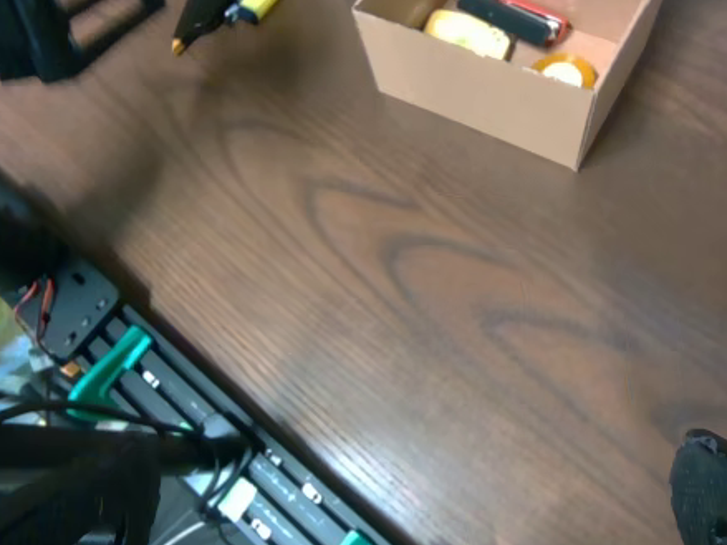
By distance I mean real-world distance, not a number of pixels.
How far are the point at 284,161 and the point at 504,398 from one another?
0.277 meters

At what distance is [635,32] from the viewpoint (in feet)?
1.167

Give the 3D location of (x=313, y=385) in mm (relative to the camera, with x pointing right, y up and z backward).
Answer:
(-37, -86, -413)

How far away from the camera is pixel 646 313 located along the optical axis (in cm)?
36.9

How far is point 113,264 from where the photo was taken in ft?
1.622

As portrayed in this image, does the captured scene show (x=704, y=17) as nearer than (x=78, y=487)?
No

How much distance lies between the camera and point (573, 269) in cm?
39.3

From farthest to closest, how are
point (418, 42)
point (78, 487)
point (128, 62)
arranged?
point (128, 62) > point (418, 42) > point (78, 487)

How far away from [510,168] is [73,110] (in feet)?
1.450

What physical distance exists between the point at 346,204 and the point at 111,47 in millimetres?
201

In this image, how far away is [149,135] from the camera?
0.533 m

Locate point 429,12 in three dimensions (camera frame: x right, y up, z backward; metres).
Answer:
(0.062, 0.239, -0.490)

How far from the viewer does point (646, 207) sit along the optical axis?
39.4 cm

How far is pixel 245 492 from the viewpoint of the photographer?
0.382 m

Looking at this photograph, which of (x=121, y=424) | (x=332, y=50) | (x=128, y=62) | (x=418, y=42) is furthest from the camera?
(x=128, y=62)

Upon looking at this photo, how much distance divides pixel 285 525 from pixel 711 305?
13.15 inches

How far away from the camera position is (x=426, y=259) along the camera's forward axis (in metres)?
0.424

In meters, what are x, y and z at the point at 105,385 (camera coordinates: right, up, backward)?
(-0.195, -0.086, -0.423)

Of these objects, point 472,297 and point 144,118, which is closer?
point 472,297

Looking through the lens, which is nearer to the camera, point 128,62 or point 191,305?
point 191,305

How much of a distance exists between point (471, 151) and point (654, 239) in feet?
0.526

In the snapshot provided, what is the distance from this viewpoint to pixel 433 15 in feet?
1.594

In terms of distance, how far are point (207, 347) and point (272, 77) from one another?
0.855ft
